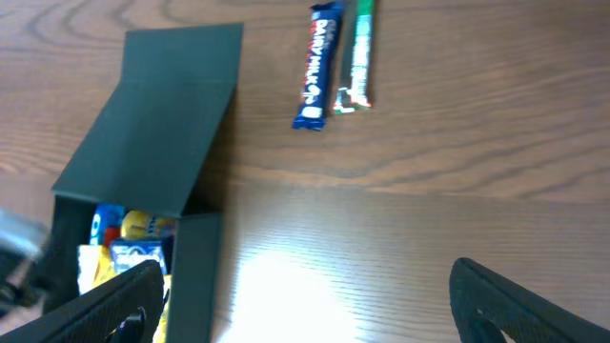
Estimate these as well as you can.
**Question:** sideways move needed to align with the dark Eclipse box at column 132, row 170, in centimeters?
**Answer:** left: 20.3

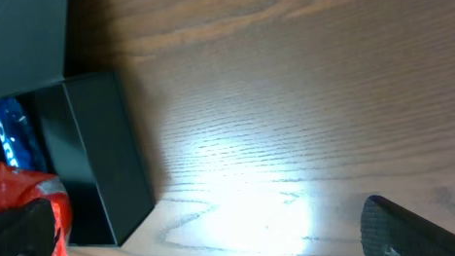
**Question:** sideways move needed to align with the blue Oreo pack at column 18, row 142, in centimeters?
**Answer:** left: 23.7

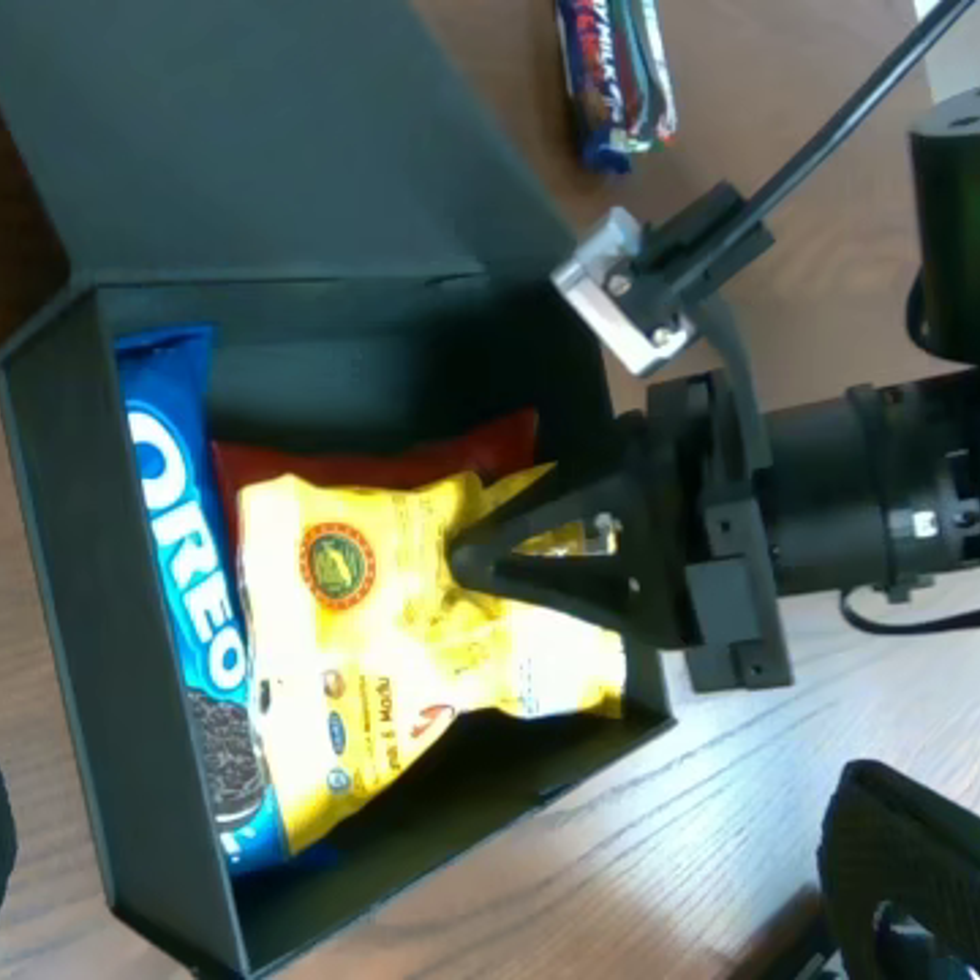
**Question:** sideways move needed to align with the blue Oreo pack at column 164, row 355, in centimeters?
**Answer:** left: 7.5

